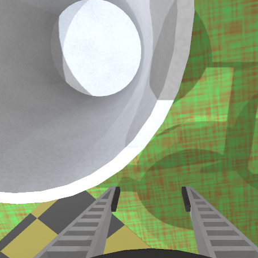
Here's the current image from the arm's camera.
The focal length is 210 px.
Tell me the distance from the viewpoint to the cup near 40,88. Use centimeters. 10.4
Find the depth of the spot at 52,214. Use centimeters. 15.9
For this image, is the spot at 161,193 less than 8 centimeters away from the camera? No
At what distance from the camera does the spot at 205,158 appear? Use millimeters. 132
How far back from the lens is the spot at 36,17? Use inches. 4.1
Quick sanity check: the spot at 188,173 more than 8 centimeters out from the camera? Yes
